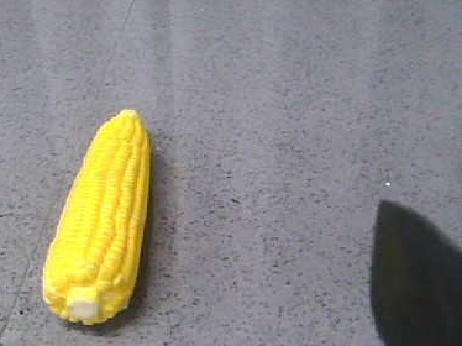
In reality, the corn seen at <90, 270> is 47 millimeters wide.
